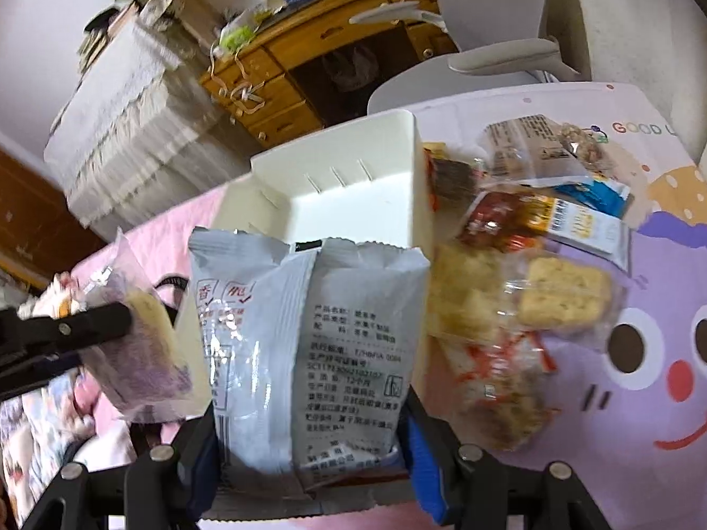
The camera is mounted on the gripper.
- Assuming grippers parked at each side edge of the image and the closer one picks things up, will the left gripper pick up the yellow snack near x=562, y=295? Answer in JSON.
- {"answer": "no"}
- If an object at the centre and the yellow snack near x=562, y=295 were listed from right to left, would the yellow snack near x=562, y=295 be listed before or after the centre object? Answer in JSON.
- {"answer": "before"}
- Raising the minimum range of a depth filter until one of the nut packet near x=312, y=336 or the yellow snack near x=562, y=295 is dropped, which goes first? Answer in JSON.
- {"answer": "the nut packet"}
